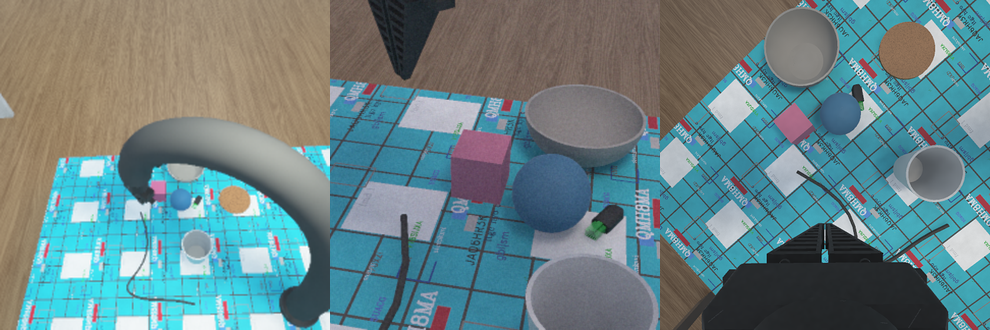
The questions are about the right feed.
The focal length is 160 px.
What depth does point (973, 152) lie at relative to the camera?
0.294m

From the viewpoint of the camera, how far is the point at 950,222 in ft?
0.994

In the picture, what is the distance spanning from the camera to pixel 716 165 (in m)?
0.318

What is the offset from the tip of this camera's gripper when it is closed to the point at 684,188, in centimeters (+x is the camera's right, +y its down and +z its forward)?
(-27.8, -0.4, 18.9)

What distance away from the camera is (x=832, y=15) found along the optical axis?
29.1 centimetres

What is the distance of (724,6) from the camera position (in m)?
1.213

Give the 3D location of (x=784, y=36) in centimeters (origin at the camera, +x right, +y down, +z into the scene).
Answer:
(-6.9, -22.0, 27.9)

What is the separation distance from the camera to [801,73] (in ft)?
0.971

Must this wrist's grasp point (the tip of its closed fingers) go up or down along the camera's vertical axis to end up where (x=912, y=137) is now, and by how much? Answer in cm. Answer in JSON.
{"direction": "up", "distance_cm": 10.0}

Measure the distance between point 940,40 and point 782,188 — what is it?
38.9 cm

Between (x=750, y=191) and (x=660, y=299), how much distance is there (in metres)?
1.970

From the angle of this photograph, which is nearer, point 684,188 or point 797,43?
point 797,43

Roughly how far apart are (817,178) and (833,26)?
0.248 metres

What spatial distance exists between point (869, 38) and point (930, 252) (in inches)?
16.05

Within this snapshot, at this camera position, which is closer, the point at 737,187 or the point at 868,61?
the point at 868,61

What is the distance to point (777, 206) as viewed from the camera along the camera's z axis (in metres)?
0.317

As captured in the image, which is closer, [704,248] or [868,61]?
[868,61]

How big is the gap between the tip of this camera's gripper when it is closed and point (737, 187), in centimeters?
25.0

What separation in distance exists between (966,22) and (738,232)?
565 millimetres

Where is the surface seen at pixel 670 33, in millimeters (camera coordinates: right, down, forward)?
(-1182, -1002, 1245)

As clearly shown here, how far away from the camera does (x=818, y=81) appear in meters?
0.260

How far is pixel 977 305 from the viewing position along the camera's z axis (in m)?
0.310

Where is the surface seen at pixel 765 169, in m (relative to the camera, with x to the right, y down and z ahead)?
(-0.114, 0.010, 0.314)

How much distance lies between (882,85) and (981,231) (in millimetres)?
325

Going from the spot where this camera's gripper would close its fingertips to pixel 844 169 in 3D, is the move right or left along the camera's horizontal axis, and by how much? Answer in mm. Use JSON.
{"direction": "right", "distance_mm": 37}
